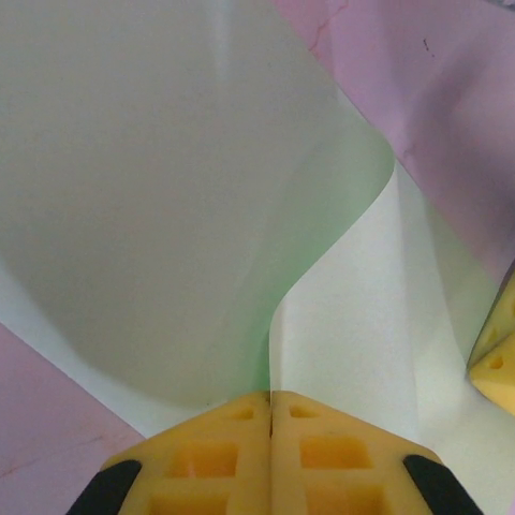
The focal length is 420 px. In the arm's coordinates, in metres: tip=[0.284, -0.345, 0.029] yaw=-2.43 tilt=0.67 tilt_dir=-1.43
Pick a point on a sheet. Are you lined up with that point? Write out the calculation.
Sheet: pixel (136, 194)
Going straight down, the gripper lands at: (254, 403)
Offset right in the image ≈ -0.029 m
Offset up in the image ≈ 0.049 m
Image right, in the arm's axes = (cos(yaw), sin(yaw)) = (cos(-2.43), sin(-2.43)) = (-0.757, -0.653)
Image up, in the arm's axes = (-sin(yaw), cos(yaw)) = (0.653, -0.757)
Move = offset right × image right + offset up × image up = -0.029 × (-0.757, -0.653) + 0.049 × (0.653, -0.757) = (0.054, -0.018) m
Target = tip + move = (0.284, -0.345) + (0.054, -0.018) = (0.338, -0.363) m
Distance to move = √(0.054² + (-0.018)²) = 0.057 m
Lined up (within 0.02 m)? 0.057 ≥ 0.02, so no
